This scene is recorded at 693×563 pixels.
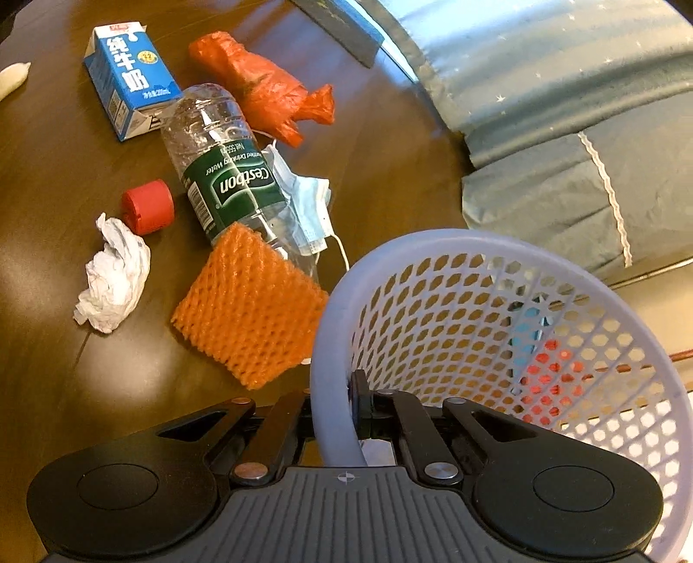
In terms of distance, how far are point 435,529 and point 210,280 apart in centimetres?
16.2

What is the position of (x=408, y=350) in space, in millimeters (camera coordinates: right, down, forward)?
(36, 30, 191)

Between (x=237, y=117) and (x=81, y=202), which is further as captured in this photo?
(x=237, y=117)

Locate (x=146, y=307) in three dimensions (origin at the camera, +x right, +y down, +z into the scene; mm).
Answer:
(-124, 4, 172)

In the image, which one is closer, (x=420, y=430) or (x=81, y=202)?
(x=420, y=430)

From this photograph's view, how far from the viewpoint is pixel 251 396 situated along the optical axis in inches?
8.25

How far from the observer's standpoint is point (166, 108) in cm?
17.6

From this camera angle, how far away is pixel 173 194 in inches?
8.01

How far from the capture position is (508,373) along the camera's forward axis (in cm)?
20.6

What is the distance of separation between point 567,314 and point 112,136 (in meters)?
0.343

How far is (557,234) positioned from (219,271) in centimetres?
69.5

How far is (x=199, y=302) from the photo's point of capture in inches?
6.69

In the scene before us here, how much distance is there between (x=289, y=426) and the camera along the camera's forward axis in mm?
74

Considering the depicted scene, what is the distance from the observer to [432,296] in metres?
0.181

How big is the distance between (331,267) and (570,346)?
21.8cm

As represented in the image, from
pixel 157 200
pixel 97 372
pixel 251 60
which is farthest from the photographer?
pixel 251 60

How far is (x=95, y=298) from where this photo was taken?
0.132 m

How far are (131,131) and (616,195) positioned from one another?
801mm

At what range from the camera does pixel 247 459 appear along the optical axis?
2.23 inches

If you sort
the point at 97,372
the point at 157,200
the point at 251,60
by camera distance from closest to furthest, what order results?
1. the point at 97,372
2. the point at 157,200
3. the point at 251,60

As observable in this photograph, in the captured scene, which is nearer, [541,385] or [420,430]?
[420,430]

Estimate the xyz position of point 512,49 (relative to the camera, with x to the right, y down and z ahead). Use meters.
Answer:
(0.397, -0.608, 0.526)

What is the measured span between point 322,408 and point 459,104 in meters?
0.836
